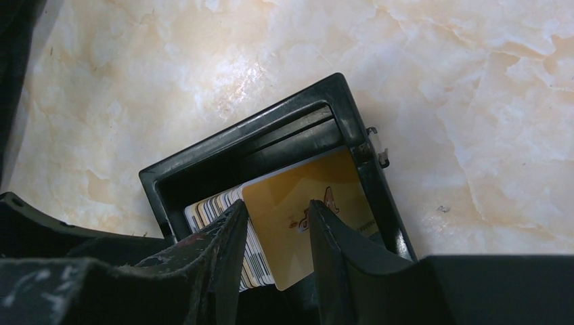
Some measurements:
1. Does the black tray at x=157, y=186 lie closer than 14 centimetres to the tips of the claw? (Y/N)
Y
2. Estimate how far the yellow card at x=291, y=189 sits to the left or right of the gripper tips.
0.6 centimetres right
3. I want to know how far the yellow card at x=291, y=189 is from the camera.
Approximately 15.4 centimetres
